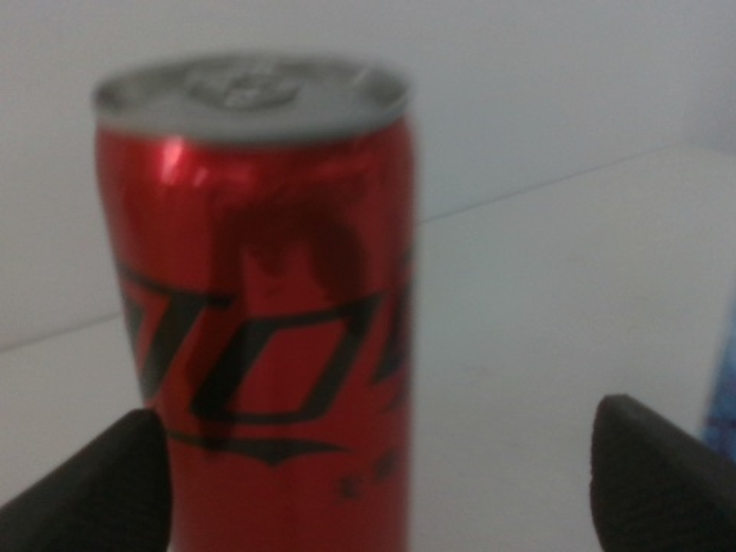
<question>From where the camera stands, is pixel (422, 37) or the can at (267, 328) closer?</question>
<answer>Between pixel (422, 37) and the can at (267, 328), the one that comes first in depth is the can at (267, 328).</answer>
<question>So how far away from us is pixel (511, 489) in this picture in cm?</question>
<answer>The estimated depth of pixel (511, 489) from the camera is 23.8 centimeters.</answer>
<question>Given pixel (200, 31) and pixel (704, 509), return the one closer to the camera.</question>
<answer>Between pixel (200, 31) and pixel (704, 509), the one closer to the camera is pixel (704, 509).</answer>
